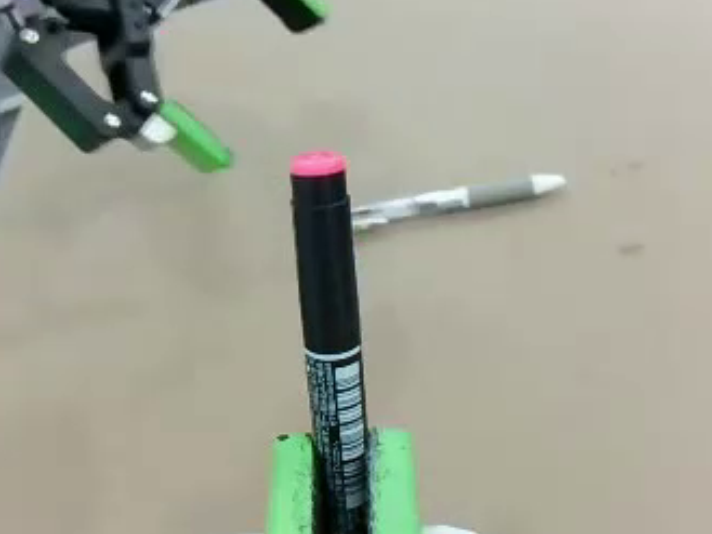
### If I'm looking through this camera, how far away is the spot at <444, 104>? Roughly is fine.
0.46 metres.

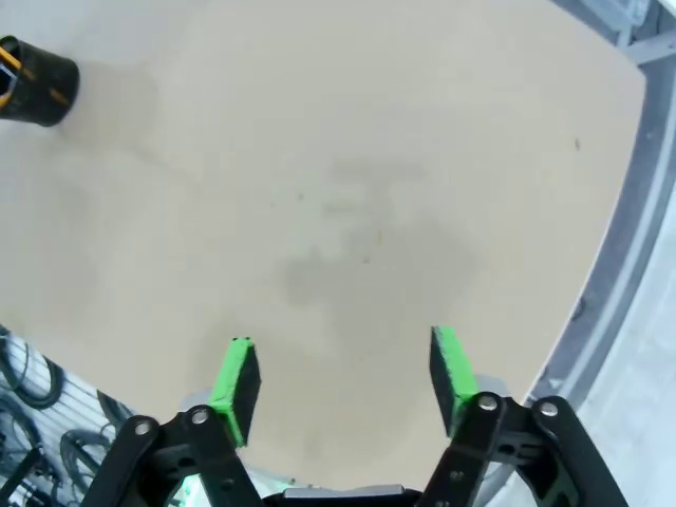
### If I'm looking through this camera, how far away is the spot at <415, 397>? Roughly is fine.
0.37 metres.

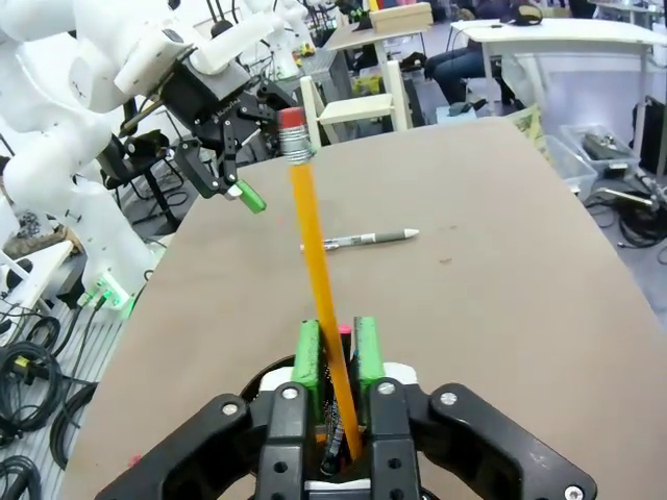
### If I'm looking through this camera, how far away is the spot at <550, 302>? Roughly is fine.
0.30 metres.

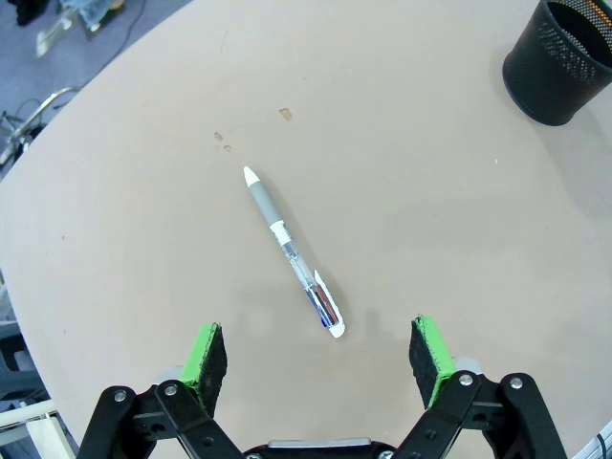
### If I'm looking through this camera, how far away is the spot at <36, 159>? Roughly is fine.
0.30 metres.

